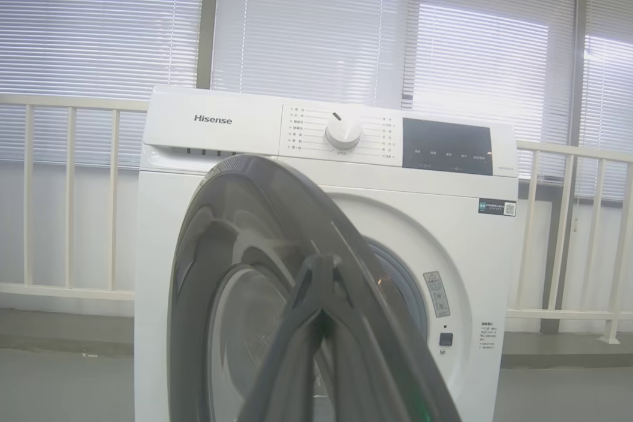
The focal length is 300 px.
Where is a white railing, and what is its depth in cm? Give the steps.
Pixel: (614, 313)
Endpoints: (36, 294), (47, 96)
Apparent size = √((47 - 36)² + (294 - 96)²) = 198 px
True size ≈ 84.2 cm
Distance = focal length × true size / apparent size = 300 × 84.2 / 198 = 127.6 cm
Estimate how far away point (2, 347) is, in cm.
114.1
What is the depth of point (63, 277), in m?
1.254
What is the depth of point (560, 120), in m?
1.493
